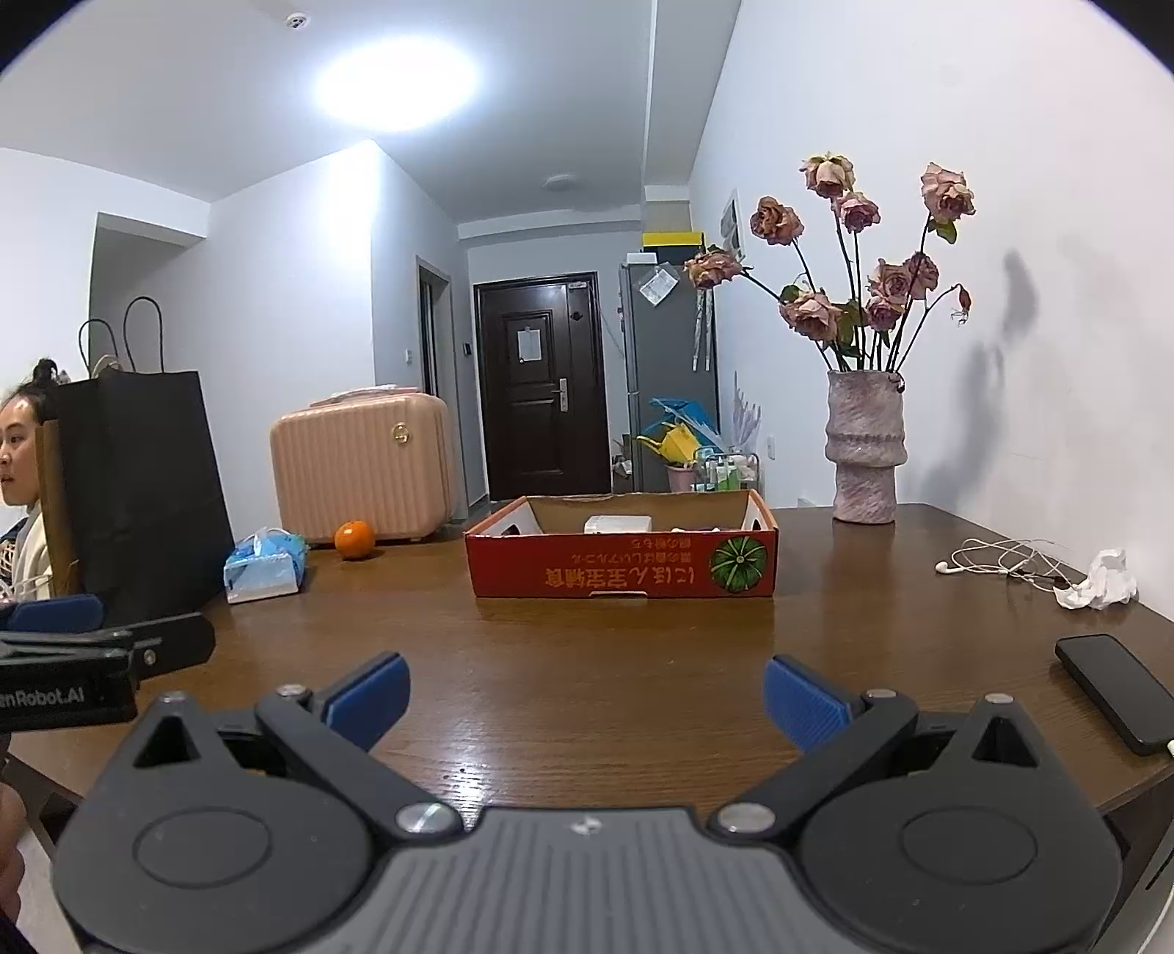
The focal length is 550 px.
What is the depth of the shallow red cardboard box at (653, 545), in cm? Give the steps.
True size ≈ 32.6 cm
Edges: (467, 549), (777, 543)
Size in the image = √((777 - 467)² + (549 - 543)²) = 310 px
Depth = focal length × true size / size in the image = 550 × 32.6 / 310 = 57.8 cm
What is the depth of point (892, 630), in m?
0.432
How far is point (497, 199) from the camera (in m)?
3.998
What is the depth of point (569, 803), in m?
0.271
